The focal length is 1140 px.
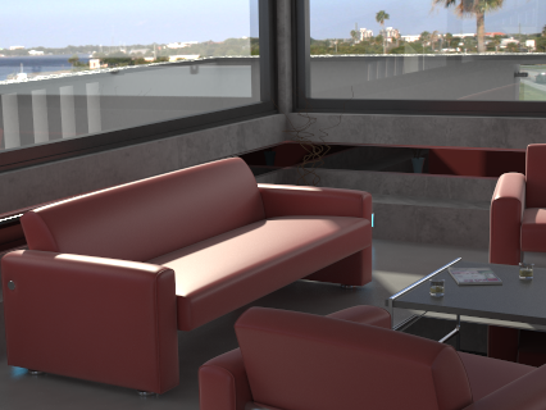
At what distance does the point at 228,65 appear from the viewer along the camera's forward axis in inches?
371

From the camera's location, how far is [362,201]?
7619 mm

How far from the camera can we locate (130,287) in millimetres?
5589

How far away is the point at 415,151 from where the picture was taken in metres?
9.54

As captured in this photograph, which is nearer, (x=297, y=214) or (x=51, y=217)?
(x=51, y=217)

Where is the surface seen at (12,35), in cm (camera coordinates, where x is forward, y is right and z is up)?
(707, -164, 107)

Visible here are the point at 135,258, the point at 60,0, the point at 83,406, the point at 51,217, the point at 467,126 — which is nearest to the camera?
the point at 83,406

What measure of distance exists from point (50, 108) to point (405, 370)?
4.45 m

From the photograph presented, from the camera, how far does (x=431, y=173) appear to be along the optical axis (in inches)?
374

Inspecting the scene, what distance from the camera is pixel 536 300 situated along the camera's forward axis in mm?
5832

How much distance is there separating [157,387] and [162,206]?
1.58 m

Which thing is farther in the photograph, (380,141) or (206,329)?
(380,141)

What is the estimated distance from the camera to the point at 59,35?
24.6 ft

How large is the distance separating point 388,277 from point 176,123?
2005 mm

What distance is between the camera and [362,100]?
32.3 feet

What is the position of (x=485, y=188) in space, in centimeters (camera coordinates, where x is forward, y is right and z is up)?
(932, 168, 12)

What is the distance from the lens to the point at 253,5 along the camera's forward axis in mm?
9720

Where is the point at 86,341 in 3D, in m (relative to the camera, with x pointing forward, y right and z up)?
(5.78, -0.96, -0.70)

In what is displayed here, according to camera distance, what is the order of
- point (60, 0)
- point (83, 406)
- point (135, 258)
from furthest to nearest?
1. point (60, 0)
2. point (135, 258)
3. point (83, 406)

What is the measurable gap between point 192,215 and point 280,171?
2.93 metres

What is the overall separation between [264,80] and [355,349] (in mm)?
6486

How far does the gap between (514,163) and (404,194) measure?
0.96 metres

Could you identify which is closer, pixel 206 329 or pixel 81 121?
pixel 206 329
